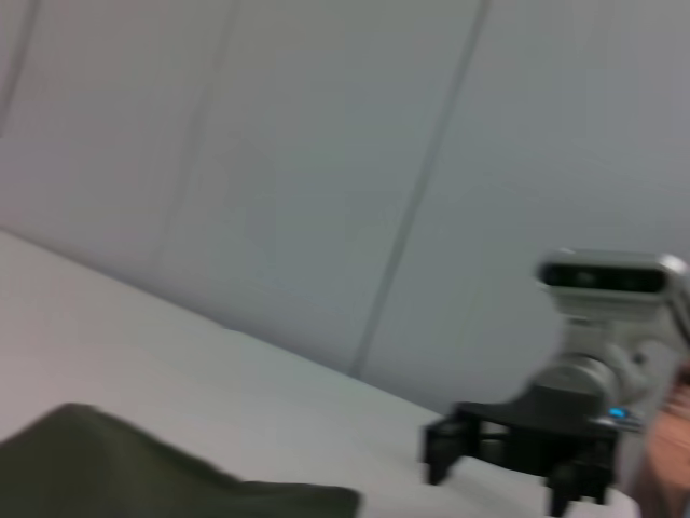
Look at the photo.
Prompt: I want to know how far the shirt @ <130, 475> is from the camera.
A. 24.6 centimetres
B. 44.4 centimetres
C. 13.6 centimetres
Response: B

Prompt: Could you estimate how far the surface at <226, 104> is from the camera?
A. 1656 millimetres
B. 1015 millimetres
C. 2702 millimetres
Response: B

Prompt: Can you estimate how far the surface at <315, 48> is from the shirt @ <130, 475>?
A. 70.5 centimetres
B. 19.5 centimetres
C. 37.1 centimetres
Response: A

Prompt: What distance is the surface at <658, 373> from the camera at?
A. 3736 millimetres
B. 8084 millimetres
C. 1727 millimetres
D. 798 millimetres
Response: D

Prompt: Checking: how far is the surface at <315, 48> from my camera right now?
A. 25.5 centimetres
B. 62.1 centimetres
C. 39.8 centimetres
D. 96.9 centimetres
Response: D

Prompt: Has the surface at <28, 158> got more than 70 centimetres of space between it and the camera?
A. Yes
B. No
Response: A

